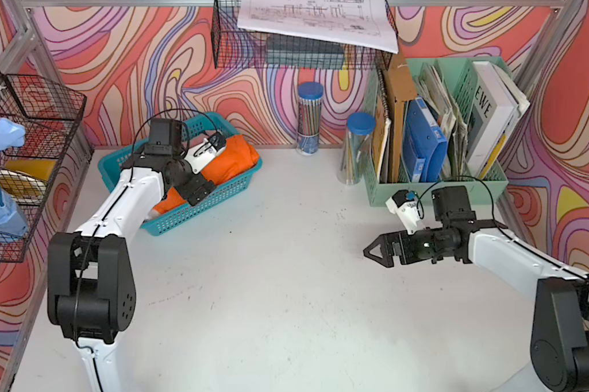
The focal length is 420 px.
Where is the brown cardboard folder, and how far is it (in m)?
(399, 78), 0.903 m
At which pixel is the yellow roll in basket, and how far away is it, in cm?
(22, 179), 71.5 cm
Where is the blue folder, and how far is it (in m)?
(426, 145), 0.972 m
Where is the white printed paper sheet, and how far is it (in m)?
(345, 15), 0.846 m
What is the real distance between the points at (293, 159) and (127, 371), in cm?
75.3
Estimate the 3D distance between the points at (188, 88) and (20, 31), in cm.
39.2
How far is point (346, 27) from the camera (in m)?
0.79
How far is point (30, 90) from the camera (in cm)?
95.6
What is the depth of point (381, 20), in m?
0.84
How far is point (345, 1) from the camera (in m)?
0.87
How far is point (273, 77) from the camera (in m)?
1.10
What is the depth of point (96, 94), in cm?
112.0
